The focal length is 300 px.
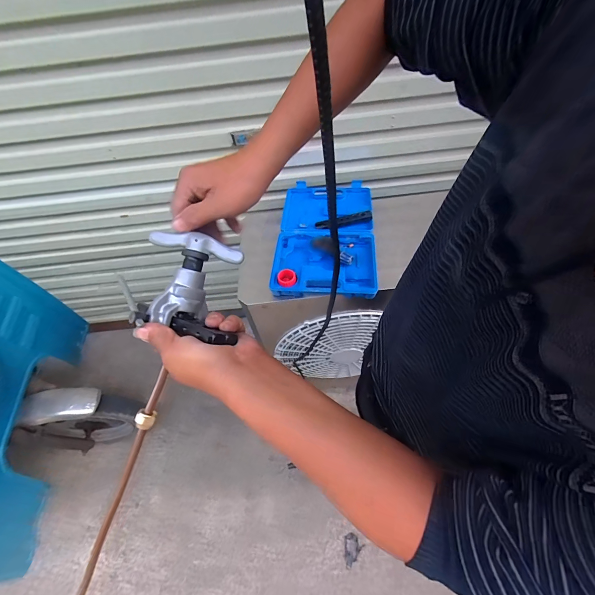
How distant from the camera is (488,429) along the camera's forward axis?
27.7 centimetres

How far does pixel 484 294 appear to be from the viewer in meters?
0.254

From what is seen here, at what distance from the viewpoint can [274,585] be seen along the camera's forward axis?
1134 mm

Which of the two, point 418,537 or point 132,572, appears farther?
point 132,572

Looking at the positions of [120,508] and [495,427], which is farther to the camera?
[120,508]

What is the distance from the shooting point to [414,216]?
132.9 cm

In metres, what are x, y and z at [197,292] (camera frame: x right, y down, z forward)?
(-0.118, -0.007, 0.362)

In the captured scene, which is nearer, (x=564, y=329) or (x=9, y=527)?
(x=564, y=329)

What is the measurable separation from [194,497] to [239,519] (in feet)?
0.727

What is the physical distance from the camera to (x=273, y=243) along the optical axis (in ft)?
4.472

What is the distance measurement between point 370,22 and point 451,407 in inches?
16.53

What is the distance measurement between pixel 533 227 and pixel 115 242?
1520 mm

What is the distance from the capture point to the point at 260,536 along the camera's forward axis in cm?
121.8

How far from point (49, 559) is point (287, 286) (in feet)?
5.020

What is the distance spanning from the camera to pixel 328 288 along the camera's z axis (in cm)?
79.1

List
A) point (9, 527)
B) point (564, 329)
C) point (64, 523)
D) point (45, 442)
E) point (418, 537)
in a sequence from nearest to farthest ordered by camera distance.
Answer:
1. point (564, 329)
2. point (418, 537)
3. point (9, 527)
4. point (45, 442)
5. point (64, 523)

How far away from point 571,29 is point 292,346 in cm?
92.6

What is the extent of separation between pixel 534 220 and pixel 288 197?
960mm

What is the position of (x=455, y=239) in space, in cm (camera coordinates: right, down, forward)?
(14.6, -5.4, 27.5)

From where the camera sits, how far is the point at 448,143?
98.8 cm

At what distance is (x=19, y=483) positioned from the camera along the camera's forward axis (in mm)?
955

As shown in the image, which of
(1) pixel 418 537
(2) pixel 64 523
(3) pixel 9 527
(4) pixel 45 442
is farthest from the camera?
(2) pixel 64 523

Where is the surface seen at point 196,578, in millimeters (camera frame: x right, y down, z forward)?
(-371, 1040, 1152)
